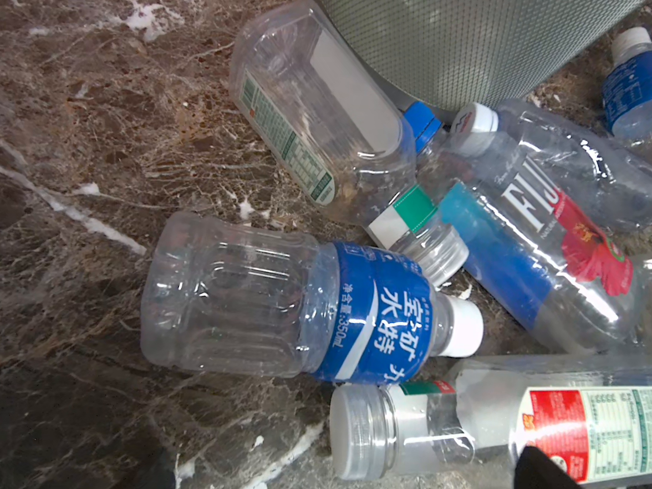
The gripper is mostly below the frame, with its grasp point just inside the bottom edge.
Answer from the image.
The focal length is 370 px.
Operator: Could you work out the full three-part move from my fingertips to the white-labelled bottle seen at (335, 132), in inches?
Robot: left: 0.0, up: 2.1, forward: 5.5
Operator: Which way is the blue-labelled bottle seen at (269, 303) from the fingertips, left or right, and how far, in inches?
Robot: left: 1.1
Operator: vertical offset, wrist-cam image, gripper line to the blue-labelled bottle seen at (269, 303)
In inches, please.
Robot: up: 0.2
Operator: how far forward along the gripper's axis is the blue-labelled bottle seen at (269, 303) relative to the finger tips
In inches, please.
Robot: 2.5
